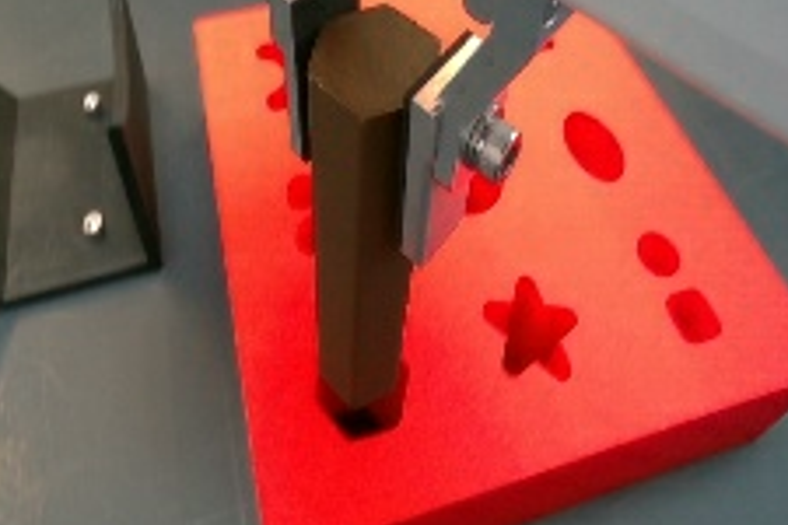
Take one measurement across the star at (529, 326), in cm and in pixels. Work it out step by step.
Actual size: about 3.3 cm
Endpoints: (490, 321), (569, 332)
Size in the image = sqrt((569 - 490)^2 + (332 - 321)^2) = 80 px
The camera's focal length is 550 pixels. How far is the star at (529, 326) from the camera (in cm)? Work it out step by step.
Depth = focal length * actual size / size in the image = 550 * 3.3 / 80 = 22.7 cm
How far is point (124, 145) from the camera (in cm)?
23.3
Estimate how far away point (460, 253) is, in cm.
23.2
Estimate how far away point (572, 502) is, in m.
0.228
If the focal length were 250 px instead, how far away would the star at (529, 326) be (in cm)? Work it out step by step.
Depth = focal length * actual size / size in the image = 250 * 3.3 / 80 = 10.3 cm
